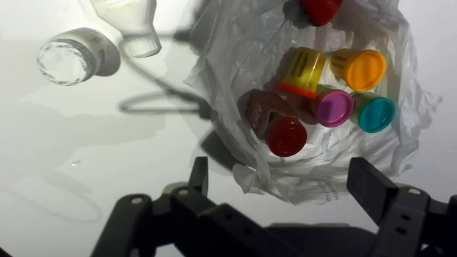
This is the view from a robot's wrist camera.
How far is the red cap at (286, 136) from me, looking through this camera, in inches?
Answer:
About 11.4 inches from the camera.
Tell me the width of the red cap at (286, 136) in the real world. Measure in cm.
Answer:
It measures about 4.4 centimeters.
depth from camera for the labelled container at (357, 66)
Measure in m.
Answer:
It's roughly 0.322 meters from the lens.
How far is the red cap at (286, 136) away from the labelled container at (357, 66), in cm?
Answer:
They're about 13.1 centimeters apart.
